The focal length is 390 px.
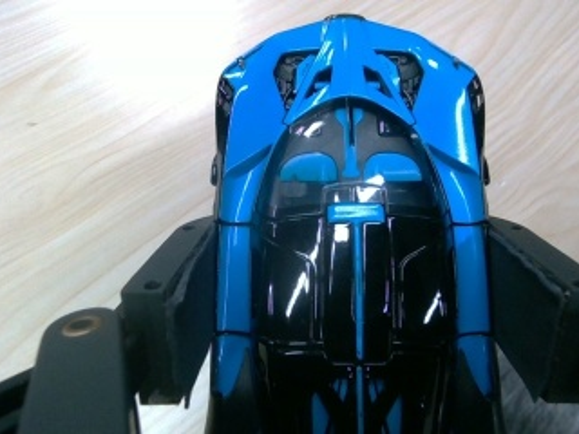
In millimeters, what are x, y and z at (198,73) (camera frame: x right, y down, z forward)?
(-54, -86, 237)

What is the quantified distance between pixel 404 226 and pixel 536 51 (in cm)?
25.6

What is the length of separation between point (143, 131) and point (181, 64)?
0.052 m

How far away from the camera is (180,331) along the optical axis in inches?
2.60

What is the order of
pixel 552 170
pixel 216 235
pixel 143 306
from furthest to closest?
pixel 552 170, pixel 216 235, pixel 143 306

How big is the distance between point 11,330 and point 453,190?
186mm

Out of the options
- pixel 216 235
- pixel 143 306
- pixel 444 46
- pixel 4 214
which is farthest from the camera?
pixel 444 46

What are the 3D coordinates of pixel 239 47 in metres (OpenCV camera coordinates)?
(-0.031, -0.106, 0.247)

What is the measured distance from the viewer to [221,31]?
9.94 inches

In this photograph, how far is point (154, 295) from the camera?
6.3 cm

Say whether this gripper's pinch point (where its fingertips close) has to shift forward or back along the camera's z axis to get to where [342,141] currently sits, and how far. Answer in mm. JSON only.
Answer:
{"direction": "back", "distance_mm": 27}

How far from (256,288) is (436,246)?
0.039m

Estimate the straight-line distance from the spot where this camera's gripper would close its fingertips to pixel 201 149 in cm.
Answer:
12.7

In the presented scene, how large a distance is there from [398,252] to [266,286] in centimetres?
2.8

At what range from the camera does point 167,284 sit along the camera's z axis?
0.213ft

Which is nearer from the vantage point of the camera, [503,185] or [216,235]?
[216,235]

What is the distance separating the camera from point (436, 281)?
0.080 metres

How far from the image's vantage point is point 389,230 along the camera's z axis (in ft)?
0.260

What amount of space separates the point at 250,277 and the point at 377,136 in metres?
0.041

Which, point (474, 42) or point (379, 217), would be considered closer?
point (379, 217)

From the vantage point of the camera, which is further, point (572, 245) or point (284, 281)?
point (572, 245)

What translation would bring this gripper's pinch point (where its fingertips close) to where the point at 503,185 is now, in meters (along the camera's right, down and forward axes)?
(0.104, -0.025, 0.098)

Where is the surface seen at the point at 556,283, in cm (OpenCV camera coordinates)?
(4.4, 1.1, 6.3)

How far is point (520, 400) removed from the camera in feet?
0.539

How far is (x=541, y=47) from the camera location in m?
0.259

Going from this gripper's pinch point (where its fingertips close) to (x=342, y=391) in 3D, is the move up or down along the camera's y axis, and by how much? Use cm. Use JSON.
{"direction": "down", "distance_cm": 2.7}

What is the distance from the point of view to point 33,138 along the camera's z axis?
0.213 meters
